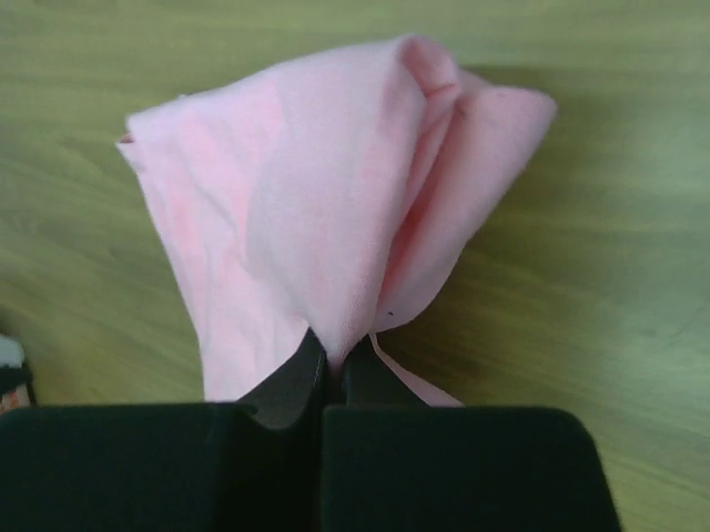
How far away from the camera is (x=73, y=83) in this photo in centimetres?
28.3

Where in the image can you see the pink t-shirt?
[323, 212]

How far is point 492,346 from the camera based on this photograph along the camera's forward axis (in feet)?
0.662

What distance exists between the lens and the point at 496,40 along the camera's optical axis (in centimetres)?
16.5

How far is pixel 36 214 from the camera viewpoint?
35.2 centimetres

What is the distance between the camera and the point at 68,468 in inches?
1.23

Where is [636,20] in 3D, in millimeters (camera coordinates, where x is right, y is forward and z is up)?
(93, 144, 83)

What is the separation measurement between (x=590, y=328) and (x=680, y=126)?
0.081 m

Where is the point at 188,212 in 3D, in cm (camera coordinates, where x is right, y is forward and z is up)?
(-9.0, 22.9, 3.0)

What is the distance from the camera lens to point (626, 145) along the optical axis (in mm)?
155

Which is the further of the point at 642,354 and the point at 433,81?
the point at 642,354

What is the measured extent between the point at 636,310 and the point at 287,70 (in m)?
0.163

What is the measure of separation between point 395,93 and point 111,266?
28.0 centimetres

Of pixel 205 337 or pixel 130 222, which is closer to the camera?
pixel 205 337

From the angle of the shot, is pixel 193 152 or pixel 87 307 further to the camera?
pixel 87 307

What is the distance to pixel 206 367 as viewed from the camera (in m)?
0.262

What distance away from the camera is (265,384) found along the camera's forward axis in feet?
0.294

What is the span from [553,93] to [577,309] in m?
0.087
